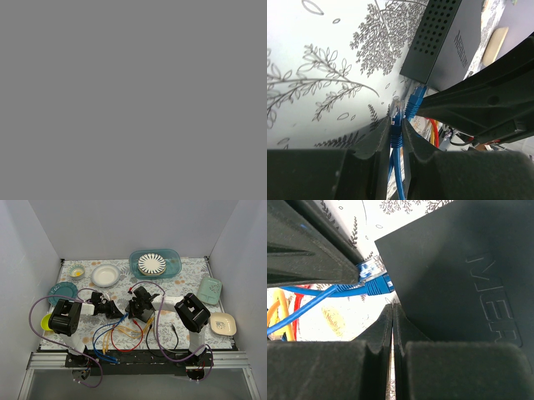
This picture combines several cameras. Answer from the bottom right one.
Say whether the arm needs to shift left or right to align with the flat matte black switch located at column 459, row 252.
right
